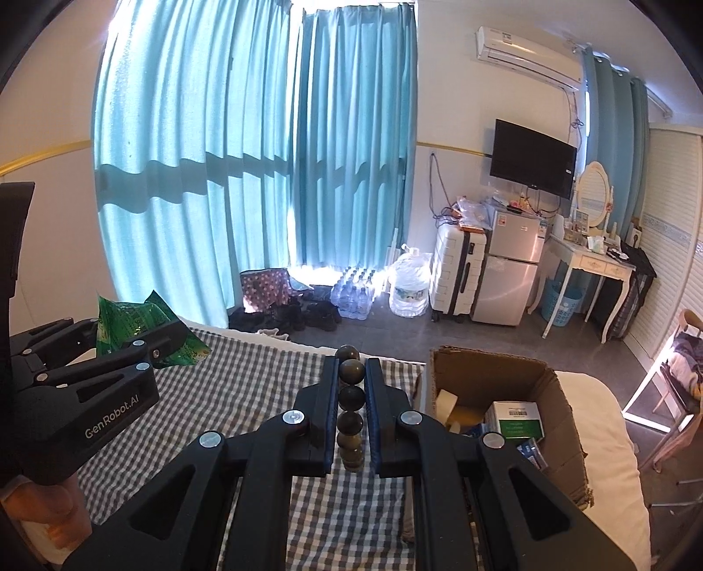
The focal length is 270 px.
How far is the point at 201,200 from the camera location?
105.1 centimetres

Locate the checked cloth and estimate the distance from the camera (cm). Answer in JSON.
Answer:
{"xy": [264, 387], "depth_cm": 50.0}

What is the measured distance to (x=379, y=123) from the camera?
168.1 centimetres

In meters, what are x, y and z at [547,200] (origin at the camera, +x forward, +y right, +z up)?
(1.563, 1.485, 0.717)

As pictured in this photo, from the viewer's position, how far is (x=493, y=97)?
1330mm

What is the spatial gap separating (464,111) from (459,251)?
1020 millimetres

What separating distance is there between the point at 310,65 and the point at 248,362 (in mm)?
2130

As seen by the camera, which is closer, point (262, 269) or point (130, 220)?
point (130, 220)

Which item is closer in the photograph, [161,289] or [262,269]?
[161,289]

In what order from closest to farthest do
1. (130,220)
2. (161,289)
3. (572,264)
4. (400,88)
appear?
(130,220)
(161,289)
(572,264)
(400,88)

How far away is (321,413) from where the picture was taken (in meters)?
0.081

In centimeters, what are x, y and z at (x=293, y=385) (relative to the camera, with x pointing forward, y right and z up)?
(50.9, -11.4, -17.8)

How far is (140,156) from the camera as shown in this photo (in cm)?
65.6

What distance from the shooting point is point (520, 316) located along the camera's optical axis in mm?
1674

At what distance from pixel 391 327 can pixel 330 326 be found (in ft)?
1.279

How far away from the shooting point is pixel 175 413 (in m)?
0.416

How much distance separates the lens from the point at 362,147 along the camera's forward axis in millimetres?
1807

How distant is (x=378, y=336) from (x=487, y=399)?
1.218 metres

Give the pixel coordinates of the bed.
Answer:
(606, 422)

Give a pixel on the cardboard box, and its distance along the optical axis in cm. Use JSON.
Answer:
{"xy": [505, 395], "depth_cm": 41.2}
